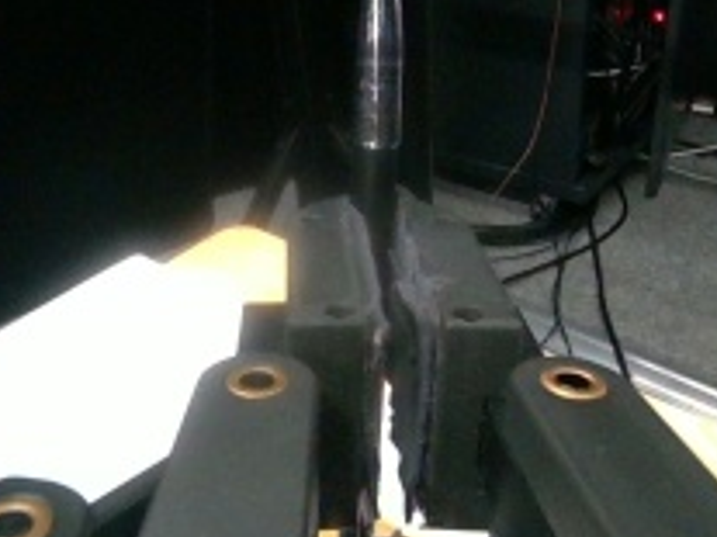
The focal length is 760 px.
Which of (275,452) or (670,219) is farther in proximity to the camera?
(670,219)

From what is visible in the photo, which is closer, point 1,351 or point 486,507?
point 486,507

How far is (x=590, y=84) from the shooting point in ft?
4.93

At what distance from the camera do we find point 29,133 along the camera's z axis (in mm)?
769

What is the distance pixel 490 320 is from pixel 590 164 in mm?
1641

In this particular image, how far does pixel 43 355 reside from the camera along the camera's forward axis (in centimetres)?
46.6

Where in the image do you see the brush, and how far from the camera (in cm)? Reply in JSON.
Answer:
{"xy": [379, 39], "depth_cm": 10.1}

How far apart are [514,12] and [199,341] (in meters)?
1.17

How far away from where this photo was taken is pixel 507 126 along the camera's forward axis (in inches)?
61.76

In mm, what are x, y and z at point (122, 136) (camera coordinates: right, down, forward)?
(-285, -159, 881)

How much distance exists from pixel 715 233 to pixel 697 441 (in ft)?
4.42

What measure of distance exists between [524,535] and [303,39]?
4.599 feet

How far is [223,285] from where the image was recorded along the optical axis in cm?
54.0

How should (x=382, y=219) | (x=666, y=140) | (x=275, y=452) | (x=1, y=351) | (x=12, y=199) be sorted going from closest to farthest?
1. (x=275, y=452)
2. (x=382, y=219)
3. (x=1, y=351)
4. (x=12, y=199)
5. (x=666, y=140)

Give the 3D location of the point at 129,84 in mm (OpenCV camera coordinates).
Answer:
(-274, -219, 870)

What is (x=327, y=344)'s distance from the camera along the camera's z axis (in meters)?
0.08

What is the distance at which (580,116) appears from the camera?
148.7 cm

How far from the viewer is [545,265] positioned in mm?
1570
